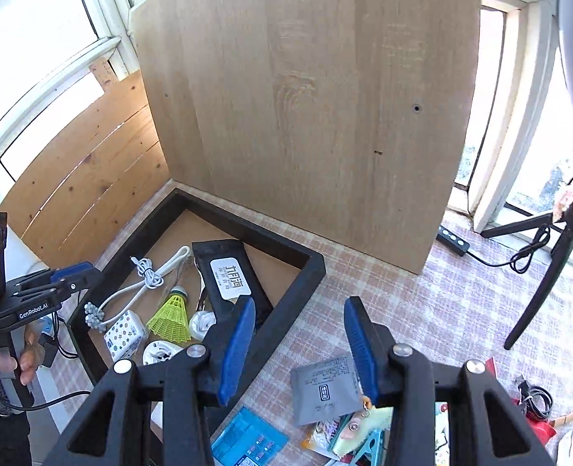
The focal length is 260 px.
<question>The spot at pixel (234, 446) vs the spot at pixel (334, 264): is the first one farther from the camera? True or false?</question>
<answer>false</answer>
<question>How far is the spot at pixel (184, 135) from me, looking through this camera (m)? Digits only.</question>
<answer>0.425</answer>
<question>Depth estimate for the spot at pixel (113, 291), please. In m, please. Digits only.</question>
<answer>0.393</answer>
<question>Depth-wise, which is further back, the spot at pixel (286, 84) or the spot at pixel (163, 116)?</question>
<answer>spot at pixel (163, 116)</answer>
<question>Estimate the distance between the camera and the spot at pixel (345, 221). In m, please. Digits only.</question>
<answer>0.329</answer>
